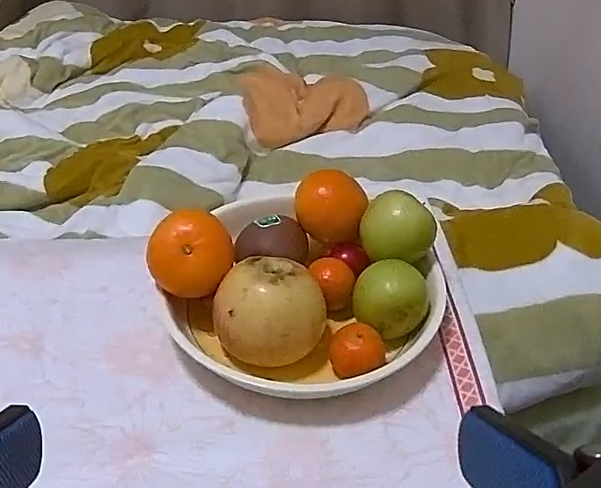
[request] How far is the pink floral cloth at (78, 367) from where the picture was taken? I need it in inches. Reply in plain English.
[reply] It's roughly 16.7 inches from the lens.
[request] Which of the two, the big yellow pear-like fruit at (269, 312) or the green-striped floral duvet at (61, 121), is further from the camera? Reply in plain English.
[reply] That's the green-striped floral duvet.
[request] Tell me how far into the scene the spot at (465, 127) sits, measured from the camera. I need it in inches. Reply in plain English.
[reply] Approximately 40.8 inches.
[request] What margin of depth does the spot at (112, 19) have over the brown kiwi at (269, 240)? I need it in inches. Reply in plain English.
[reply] About 35.8 inches further away.
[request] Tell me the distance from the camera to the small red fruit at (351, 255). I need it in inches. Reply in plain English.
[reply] The camera is 19.0 inches from the small red fruit at (351, 255).
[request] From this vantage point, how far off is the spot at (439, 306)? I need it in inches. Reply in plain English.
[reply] Roughly 17.2 inches.
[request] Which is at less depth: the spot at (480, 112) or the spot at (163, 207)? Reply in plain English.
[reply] The spot at (163, 207) is in front.
